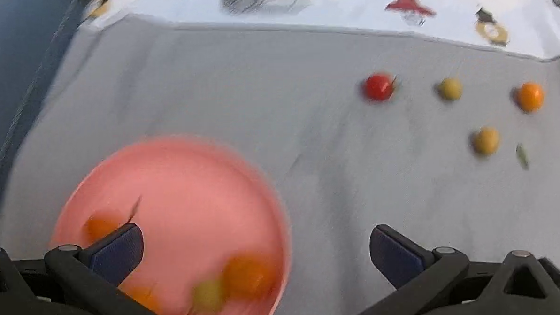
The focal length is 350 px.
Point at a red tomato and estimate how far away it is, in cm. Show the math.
Location: (378, 87)
Opposite edges: (360, 87), (395, 87)
Span in pixels = 395 - 360 = 35 px
Physical span ≈ 3.8 cm
Depth = focal length · physical span / span in pixels = 350 · 3.8 / 35 = 38.0 cm
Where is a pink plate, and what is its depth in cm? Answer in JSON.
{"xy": [183, 186], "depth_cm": 30.7}
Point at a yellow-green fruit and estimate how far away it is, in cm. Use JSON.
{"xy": [449, 89], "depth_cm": 36.0}
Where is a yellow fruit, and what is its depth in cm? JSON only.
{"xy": [486, 140], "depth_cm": 31.5}
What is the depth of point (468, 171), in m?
0.318
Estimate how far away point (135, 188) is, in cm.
30.6
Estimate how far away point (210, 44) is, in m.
0.419
